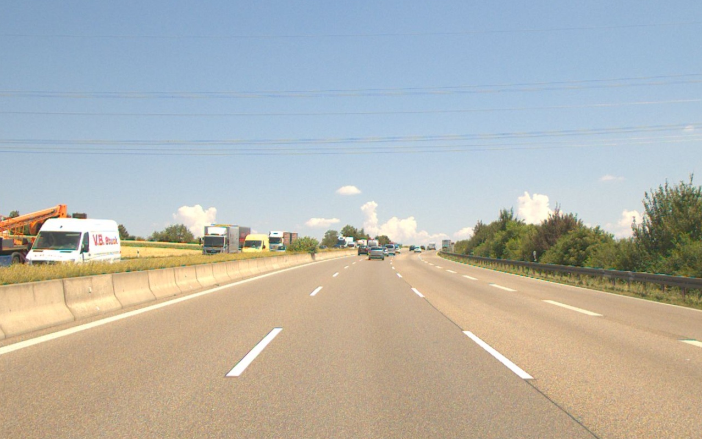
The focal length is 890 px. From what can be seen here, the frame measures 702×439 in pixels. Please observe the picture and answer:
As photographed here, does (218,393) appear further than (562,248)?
No

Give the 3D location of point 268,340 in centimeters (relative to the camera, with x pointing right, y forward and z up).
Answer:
(-137, 1475, -191)

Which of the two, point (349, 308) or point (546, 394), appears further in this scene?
point (349, 308)

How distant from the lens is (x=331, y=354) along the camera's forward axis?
12899mm

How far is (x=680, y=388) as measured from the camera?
33.1 feet

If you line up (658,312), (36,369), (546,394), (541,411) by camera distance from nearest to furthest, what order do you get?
(541,411) → (546,394) → (36,369) → (658,312)

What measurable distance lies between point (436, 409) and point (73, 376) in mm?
4534

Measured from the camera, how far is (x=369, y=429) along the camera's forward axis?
7.55 meters

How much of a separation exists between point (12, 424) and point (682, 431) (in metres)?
5.76

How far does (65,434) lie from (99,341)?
726cm

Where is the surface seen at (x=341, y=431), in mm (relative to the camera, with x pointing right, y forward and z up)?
(-84, 7375, -1685)

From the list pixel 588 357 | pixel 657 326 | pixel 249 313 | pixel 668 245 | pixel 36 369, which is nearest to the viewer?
pixel 36 369

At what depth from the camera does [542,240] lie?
68004mm

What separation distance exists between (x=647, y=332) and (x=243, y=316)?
852 cm

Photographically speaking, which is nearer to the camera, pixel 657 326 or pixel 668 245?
pixel 657 326

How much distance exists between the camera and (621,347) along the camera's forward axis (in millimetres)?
14202

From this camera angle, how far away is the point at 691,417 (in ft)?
27.0

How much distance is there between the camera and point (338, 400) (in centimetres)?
895

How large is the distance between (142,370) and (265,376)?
1.65 m

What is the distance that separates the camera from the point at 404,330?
16.6 m

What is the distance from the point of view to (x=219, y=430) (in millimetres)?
7474

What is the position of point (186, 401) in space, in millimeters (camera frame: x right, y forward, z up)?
(-1613, 8707, -1706)

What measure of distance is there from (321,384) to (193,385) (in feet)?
4.69
